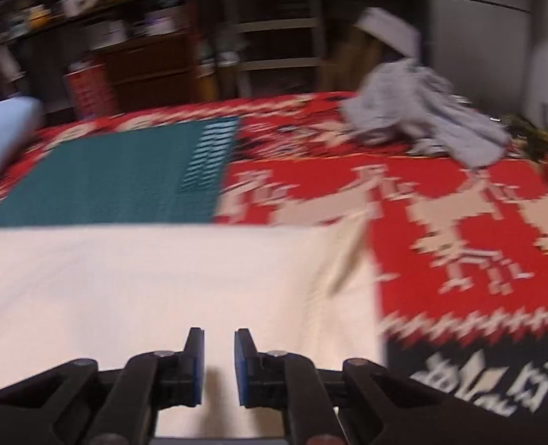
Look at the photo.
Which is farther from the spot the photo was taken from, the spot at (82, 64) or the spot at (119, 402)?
The spot at (82, 64)
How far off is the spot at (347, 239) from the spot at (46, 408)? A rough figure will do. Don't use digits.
Twenty centimetres
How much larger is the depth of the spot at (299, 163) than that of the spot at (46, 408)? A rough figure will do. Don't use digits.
Thirty-two centimetres
